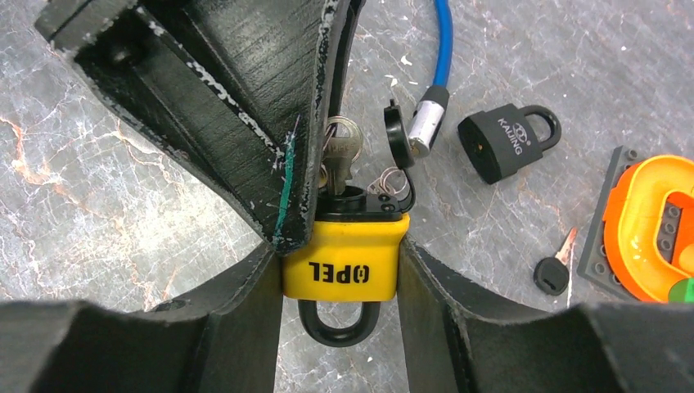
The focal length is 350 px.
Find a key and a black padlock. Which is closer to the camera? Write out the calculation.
Key: pixel (343, 146), depth ≈ 12.5 cm
Black padlock: pixel (502, 146), depth ≈ 27.1 cm
Comparison: 12.5 < 27.1
Closer to the camera: key
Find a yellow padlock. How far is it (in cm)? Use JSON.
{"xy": [343, 269], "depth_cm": 12.7}
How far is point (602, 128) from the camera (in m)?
0.325
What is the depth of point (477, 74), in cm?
32.0
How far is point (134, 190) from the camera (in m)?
0.252
